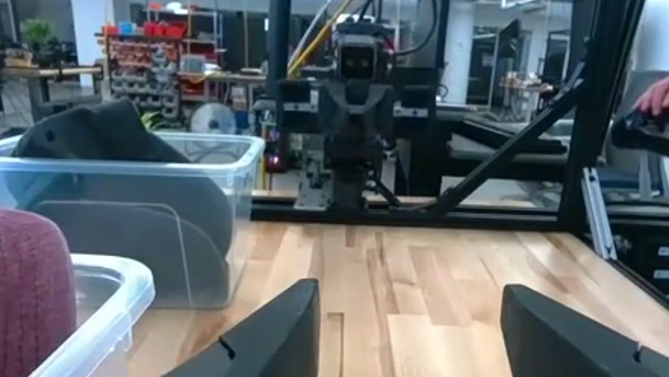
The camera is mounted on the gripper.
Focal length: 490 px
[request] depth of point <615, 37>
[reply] 68.6cm
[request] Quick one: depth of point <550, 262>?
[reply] 58.6cm
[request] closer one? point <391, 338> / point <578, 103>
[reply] Point <391, 338>
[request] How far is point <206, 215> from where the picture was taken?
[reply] 48.8cm
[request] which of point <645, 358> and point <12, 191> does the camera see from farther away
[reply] Point <12, 191>
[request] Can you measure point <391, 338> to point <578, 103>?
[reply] 49.4cm
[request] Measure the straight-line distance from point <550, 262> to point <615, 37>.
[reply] 35.4cm
